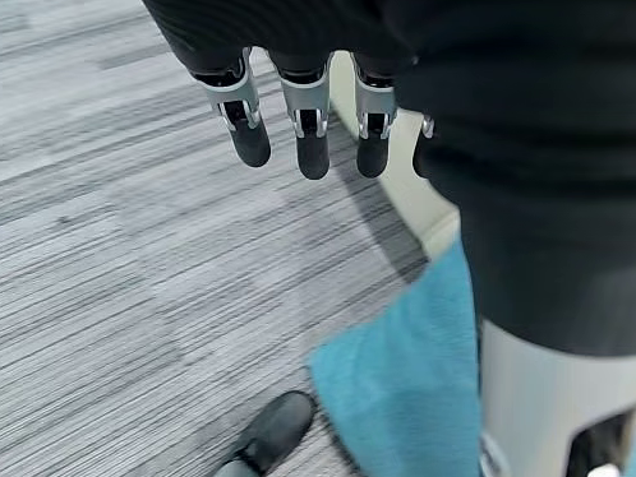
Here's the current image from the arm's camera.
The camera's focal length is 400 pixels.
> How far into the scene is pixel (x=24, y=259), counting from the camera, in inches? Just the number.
24.8
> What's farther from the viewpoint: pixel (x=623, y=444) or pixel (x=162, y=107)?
pixel (x=162, y=107)
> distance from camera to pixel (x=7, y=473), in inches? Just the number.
20.4
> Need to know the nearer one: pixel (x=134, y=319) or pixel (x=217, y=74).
pixel (x=217, y=74)
